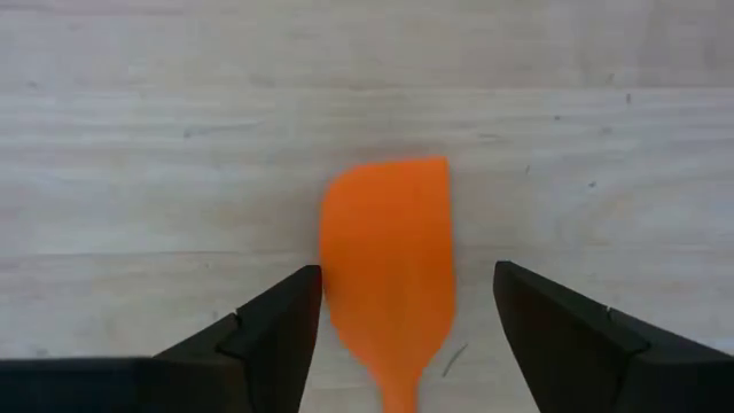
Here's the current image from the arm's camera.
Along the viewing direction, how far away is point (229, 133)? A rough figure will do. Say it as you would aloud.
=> Ten centimetres
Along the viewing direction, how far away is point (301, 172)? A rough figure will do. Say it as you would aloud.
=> Eleven centimetres
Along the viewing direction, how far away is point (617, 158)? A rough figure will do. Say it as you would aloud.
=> Eleven centimetres
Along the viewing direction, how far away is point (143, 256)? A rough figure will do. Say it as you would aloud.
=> Eleven centimetres
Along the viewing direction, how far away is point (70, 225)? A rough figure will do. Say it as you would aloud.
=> Eleven centimetres
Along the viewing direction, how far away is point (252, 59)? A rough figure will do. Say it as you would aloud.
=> Ten centimetres
